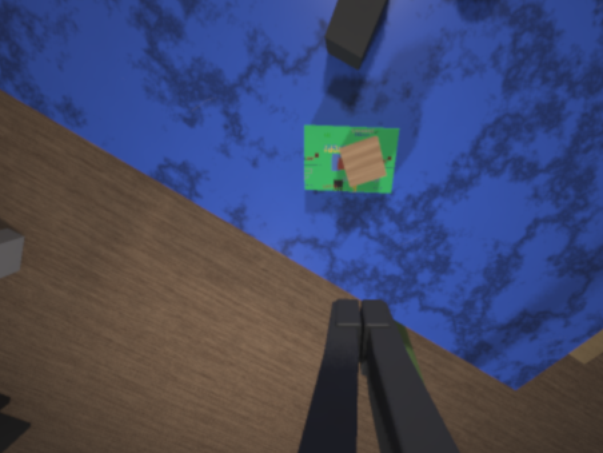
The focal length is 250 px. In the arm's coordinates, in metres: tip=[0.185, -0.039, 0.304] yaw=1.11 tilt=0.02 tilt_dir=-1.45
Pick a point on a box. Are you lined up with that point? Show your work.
Box: pixel (330, 161)
Where the gripper would land: (348, 200)
Error right in the picture: about -0.023 m
Error up in the picture: about 0.052 m
Picture right, in the arm's axes = (cos(yaw), sin(yaw)) = (cos(1.11), sin(1.11)) = (0.445, 0.896)
Picture up, in the arm's axes = (-sin(yaw), cos(yaw)) = (-0.896, 0.445)
Move = error right * picture right + error up * picture up = -0.023 * (0.445, 0.896) + 0.052 * (-0.896, 0.445) = (-0.057, 0.003) m
Goal = tip + move = (0.185, -0.039) + (-0.057, 0.003) = (0.128, -0.036) m
Length of the move = sqrt((-0.057)^2 + 0.003^2) = 0.057 m
Lined up (within 0.02 m)? 0.057 >= 0.02, so no
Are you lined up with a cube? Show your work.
Cube: pixel (363, 161)
Where the gripper would land: (348, 200)
Error right in the picture: about 0.011 m
Error up in the picture: about 0.056 m
Picture right, in the arm's axes = (cos(yaw), sin(yaw)) = (cos(1.11), sin(1.11)) = (0.445, 0.896)
Picture up, in the arm's axes = (-sin(yaw), cos(yaw)) = (-0.896, 0.445)
Move = error right * picture right + error up * picture up = 0.011 * (0.445, 0.896) + 0.056 * (-0.896, 0.445) = (-0.045, 0.035) m
Goal = tip + move = (0.185, -0.039) + (-0.045, 0.035) = (0.140, -0.004) m
Length of the move = sqrt((-0.045)^2 + 0.035^2) = 0.057 m
Lined up (within 0.02 m)? 0.057 >= 0.02, so no
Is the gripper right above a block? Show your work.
Block: pixel (354, 26)
Where the gripper would land: (348, 200)
Error right in the picture: about -0.002 m
Error up in the picture: about 0.168 m
Picture right, in the arm's axes = (cos(yaw), sin(yaw)) = (cos(1.11), sin(1.11)) = (0.445, 0.896)
Picture up, in the arm's axes = (-sin(yaw), cos(yaw)) = (-0.896, 0.445)
Move = error right * picture right + error up * picture up = -0.002 * (0.445, 0.896) + 0.168 * (-0.896, 0.445) = (-0.151, 0.073) m
Goal = tip + move = (0.185, -0.039) + (-0.151, 0.073) = (0.034, 0.034) m
Length of the move = sqrt((-0.151)^2 + 0.073^2) = 0.168 m
Lined up (within 0.02 m)? 0.168 >= 0.02, so no
